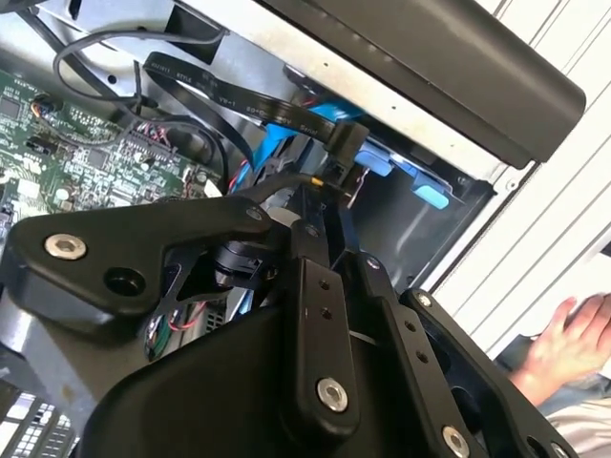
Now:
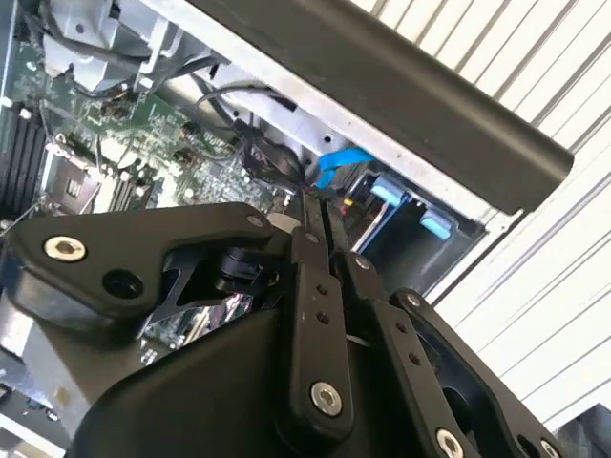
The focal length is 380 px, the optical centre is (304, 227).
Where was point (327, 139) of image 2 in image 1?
hidden
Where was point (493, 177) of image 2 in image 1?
[505, 126]
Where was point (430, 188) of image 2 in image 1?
[428, 145]
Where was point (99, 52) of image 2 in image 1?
out of view
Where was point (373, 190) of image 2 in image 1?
[356, 159]
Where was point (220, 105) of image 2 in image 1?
[84, 67]
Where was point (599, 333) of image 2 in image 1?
[519, 270]
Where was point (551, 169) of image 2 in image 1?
[565, 110]
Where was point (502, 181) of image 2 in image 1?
[515, 129]
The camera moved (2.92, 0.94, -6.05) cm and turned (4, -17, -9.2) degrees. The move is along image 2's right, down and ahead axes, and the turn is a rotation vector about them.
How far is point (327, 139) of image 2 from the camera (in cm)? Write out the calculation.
In image 1: hidden, so can't triangulate
Depth ≈ 25.5 cm
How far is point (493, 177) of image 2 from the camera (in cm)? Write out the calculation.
In image 1: (505, 126)
Lens distortion: small
Corrected for the turn = (505, 126) rotated by (-4, 17, 9.2) degrees = (693, 184)
Parallax in x = 693 − 493 = 200 px
Pixels from centre = 693 − 304 = 389 px
Depth = (focal length × move right − pixels from centre × move ahead) / parallax = (380 × 2.92 − 389 × (-6.05)) / 200 = (1109.6 − (-2353.45)) / 200 = 3463.05 / 200 = 17.3 cm
